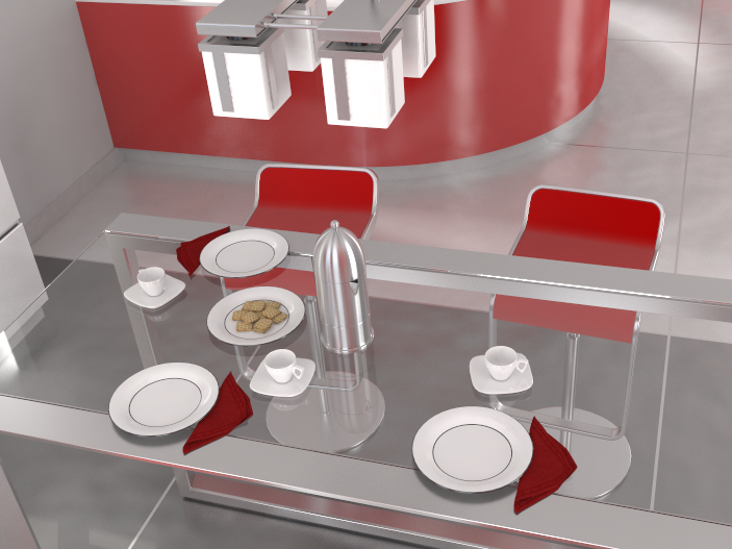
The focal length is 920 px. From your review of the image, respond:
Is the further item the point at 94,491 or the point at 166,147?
the point at 166,147

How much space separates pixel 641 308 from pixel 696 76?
3831 mm

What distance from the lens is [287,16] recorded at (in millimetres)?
1463

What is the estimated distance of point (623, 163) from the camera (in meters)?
4.56

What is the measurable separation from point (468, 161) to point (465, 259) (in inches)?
98.4

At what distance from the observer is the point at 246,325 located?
1998 mm

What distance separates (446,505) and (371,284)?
0.68 metres

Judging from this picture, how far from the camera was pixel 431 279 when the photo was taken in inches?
82.7

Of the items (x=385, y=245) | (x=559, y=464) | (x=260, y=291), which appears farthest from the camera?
(x=385, y=245)

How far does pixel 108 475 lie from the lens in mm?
3060

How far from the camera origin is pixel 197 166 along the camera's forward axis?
4.88 meters

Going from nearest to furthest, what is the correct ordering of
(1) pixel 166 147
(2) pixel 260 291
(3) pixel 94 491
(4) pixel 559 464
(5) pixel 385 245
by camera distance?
(4) pixel 559 464 < (2) pixel 260 291 < (5) pixel 385 245 < (3) pixel 94 491 < (1) pixel 166 147

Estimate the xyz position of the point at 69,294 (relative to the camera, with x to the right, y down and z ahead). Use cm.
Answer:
(-69, 5, 217)

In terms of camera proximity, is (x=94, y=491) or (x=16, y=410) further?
(x=94, y=491)

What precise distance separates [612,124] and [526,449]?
3619mm

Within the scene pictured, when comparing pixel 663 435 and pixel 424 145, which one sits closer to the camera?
pixel 663 435

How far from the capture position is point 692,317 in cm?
191

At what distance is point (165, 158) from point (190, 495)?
7.99 feet

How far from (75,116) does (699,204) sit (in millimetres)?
3002

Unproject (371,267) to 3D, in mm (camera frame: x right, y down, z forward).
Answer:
(12, -17, 2162)

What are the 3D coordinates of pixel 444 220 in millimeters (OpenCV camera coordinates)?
(358, -247, 4236)

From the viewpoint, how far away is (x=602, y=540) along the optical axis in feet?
4.79

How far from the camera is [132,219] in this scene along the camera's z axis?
2437 millimetres
